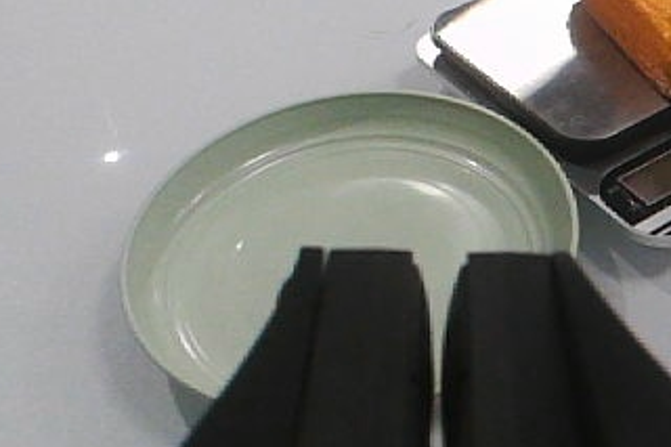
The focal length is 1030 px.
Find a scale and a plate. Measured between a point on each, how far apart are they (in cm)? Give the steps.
Scale: pixel (667, 166), depth: about 47.3 cm
Plate: pixel (433, 177), depth: about 50.3 cm
Gap across the image: about 10.8 cm
Depth gap = 50.3 - 47.3 = 3.0 cm
Straight-line distance = sqrt(gap across the image^2 + depth gap^2) = sqrt(10.8^2 + 3.0^2) = 11.2 cm
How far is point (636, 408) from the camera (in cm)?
8.2
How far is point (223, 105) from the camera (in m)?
0.579
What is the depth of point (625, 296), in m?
0.444
